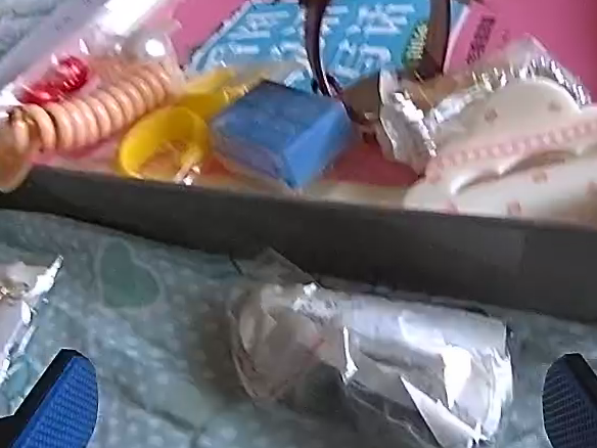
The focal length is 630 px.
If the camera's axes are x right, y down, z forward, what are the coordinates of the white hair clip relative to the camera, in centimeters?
(6.1, -0.9, 15.7)

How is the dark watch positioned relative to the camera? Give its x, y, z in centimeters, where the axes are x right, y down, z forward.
(2.7, -8.7, 28.0)

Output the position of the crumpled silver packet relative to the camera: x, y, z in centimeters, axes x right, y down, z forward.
(1.3, 3.9, 14.2)

